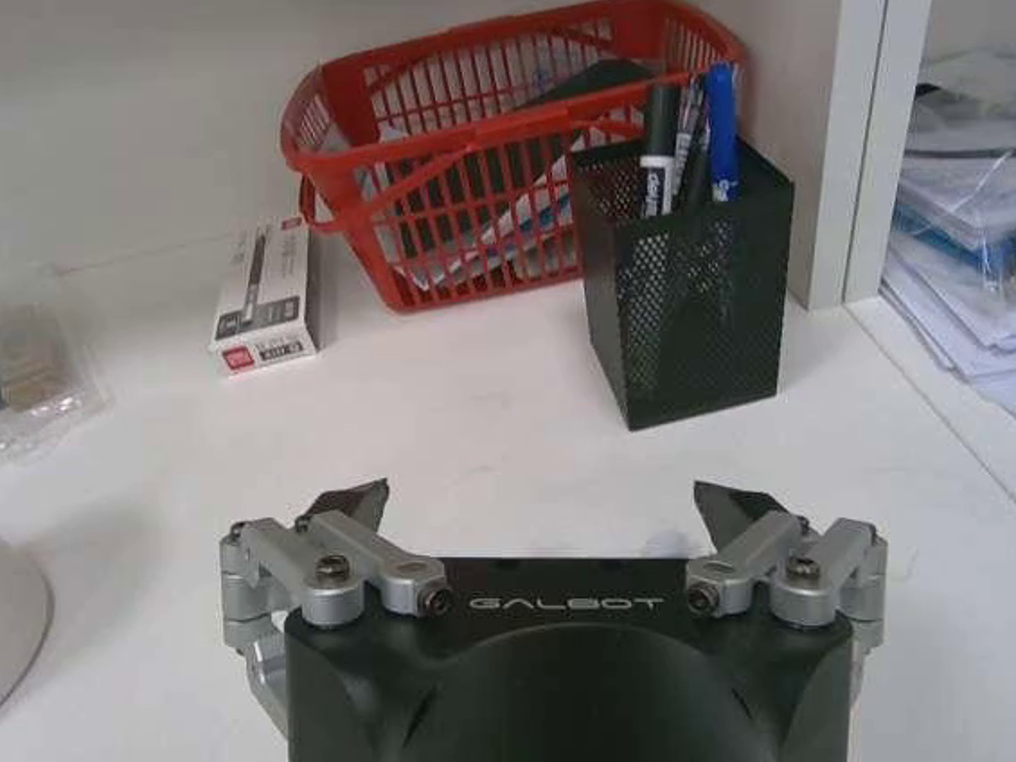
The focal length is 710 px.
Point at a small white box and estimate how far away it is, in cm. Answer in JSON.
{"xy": [265, 295], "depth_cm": 43.5}
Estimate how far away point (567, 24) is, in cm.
48.6
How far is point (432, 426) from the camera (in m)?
0.353
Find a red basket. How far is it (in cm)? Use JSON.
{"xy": [479, 133], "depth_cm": 33.5}
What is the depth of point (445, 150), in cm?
34.2
